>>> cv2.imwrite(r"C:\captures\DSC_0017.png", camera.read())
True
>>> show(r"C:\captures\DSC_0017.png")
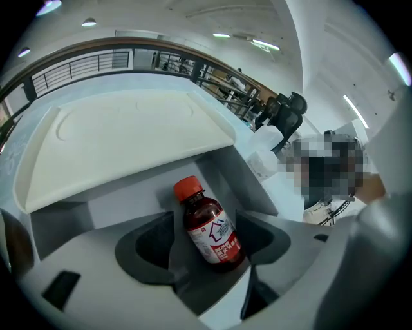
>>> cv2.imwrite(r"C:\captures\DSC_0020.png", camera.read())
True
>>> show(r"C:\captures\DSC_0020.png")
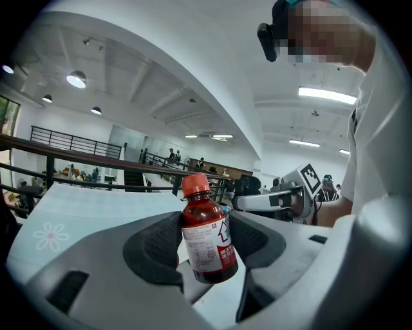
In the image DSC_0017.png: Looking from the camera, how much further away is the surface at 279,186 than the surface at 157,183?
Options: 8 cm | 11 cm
11 cm
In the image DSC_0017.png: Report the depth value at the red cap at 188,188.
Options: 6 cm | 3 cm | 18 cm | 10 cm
10 cm
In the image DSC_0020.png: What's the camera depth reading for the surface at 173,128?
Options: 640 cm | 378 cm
640 cm
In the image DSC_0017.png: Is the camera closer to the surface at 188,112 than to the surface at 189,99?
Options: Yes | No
Yes
